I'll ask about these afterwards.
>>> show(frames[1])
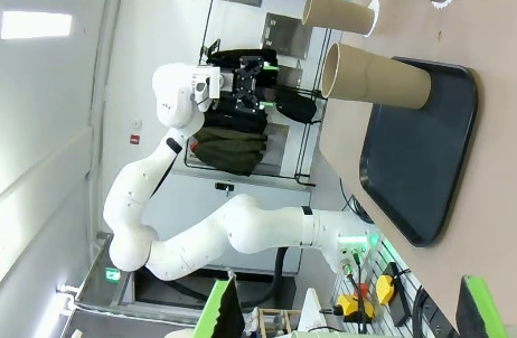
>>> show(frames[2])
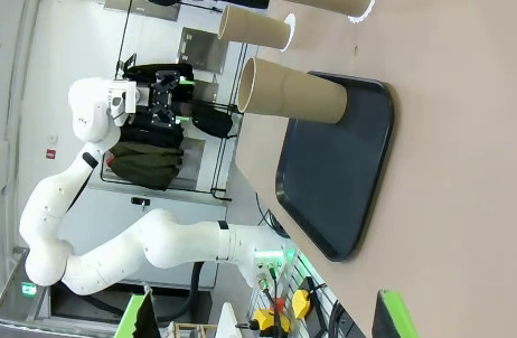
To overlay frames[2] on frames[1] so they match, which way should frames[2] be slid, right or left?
right

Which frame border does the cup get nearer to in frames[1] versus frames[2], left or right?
right

